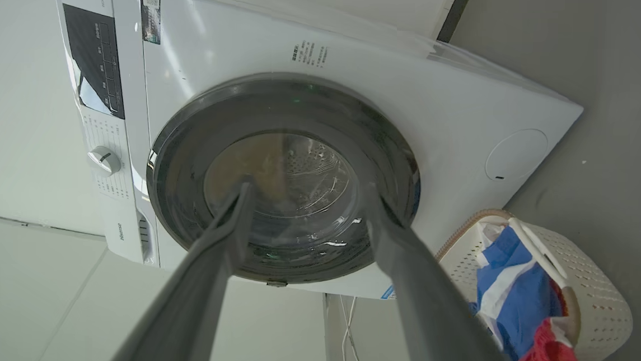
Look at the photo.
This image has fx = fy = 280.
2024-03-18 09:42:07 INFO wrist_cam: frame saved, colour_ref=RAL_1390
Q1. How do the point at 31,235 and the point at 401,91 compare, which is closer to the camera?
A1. The point at 401,91

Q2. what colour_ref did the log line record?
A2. The log line recorded colour_ref as RAL_1390.

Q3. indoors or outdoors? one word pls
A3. Indoors

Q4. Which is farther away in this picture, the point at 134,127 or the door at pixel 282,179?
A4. The door at pixel 282,179

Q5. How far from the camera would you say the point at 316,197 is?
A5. 0.589 m

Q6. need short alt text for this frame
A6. Front-loading washer beside a laundry basket

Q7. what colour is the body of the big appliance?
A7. The appliance's body is white.

